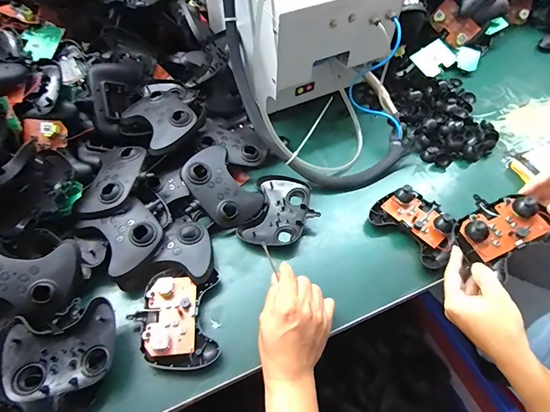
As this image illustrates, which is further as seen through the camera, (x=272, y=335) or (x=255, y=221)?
(x=255, y=221)

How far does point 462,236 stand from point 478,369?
17.18 inches

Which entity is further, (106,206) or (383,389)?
(383,389)

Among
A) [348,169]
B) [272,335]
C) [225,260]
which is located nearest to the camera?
[272,335]

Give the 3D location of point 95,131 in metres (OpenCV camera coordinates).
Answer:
(-0.272, -0.113, 0.542)

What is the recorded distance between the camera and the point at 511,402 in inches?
26.73

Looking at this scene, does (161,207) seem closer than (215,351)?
No

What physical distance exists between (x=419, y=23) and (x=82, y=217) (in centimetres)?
64.5

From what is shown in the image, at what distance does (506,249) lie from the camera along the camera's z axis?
43.0 centimetres

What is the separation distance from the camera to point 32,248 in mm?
437

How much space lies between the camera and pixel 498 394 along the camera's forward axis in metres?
0.697

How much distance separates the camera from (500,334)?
0.366 meters

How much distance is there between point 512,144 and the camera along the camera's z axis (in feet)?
2.069

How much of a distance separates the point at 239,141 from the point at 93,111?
22.1cm

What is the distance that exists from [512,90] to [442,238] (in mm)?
431

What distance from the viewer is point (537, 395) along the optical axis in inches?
14.13

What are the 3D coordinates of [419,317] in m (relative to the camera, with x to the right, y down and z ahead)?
(0.327, 0.252, 0.808)

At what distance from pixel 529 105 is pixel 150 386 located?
31.57 inches

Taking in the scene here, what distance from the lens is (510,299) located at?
38.0 cm

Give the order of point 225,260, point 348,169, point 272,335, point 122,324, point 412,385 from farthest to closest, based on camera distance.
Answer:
point 412,385 > point 348,169 > point 225,260 > point 122,324 > point 272,335

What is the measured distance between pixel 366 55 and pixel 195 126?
0.305m

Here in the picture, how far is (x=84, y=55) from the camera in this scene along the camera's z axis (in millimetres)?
560

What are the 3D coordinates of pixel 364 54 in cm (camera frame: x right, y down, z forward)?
(14.7, -24.9, 58.5)
